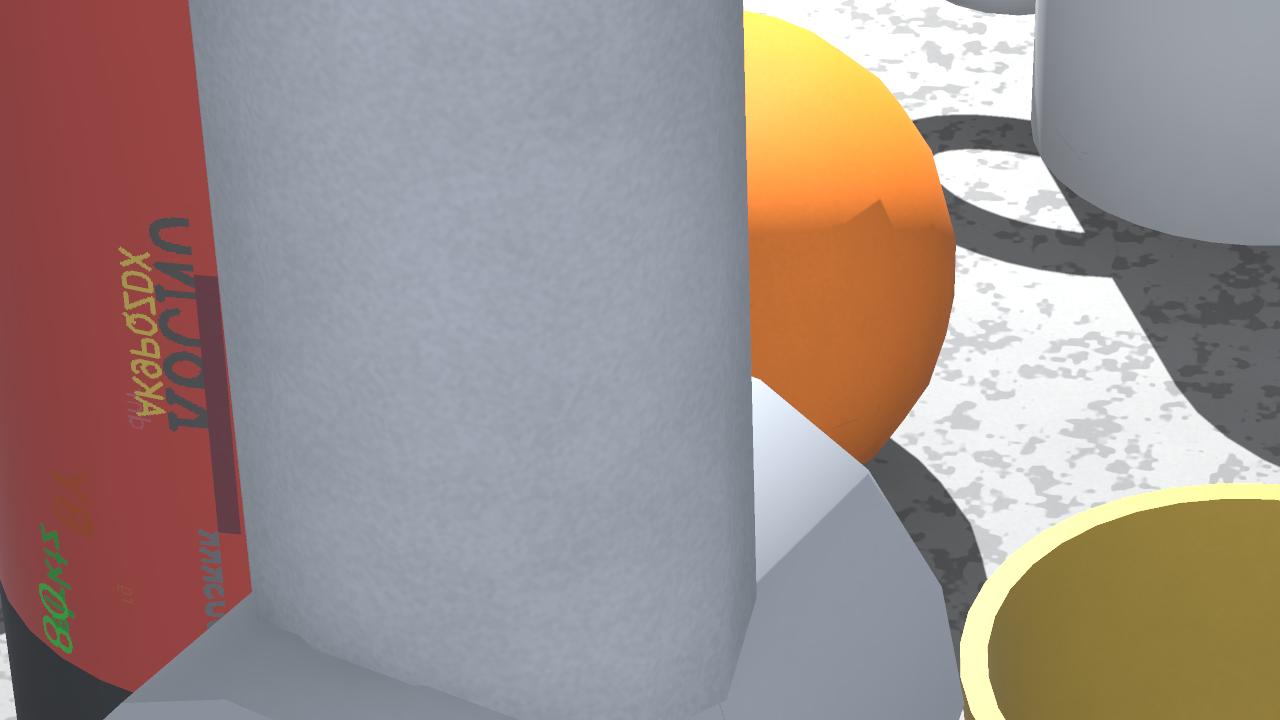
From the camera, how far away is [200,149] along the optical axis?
1.629ft

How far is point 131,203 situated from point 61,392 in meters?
0.035

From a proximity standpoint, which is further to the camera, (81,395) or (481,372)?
(81,395)

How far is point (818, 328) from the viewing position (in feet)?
1.975

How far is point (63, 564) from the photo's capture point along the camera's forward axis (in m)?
0.546

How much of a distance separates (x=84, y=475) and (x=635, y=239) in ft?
0.689

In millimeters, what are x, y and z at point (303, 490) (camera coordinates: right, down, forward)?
(-29, 11, 352)

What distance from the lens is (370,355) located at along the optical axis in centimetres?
33.9

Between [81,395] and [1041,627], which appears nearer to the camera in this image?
[1041,627]

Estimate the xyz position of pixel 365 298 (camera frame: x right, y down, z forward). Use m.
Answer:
(-0.022, -0.005, 0.336)

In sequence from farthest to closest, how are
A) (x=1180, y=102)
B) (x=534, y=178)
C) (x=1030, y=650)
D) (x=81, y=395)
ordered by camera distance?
(x=1180, y=102), (x=81, y=395), (x=1030, y=650), (x=534, y=178)

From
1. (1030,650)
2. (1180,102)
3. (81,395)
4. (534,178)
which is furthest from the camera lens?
(1180,102)

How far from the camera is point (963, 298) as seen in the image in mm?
696

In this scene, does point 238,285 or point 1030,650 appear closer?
point 238,285

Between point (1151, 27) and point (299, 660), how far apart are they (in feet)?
1.179

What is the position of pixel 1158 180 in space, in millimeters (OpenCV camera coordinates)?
(88, -31, 706)

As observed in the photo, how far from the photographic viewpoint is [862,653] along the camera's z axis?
385 millimetres

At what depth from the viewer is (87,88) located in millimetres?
496

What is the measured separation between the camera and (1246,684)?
19.07 inches

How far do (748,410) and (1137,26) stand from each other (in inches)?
13.44

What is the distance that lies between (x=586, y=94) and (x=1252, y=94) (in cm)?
38.0

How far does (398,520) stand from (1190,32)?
1.195ft

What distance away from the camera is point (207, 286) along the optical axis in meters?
0.508
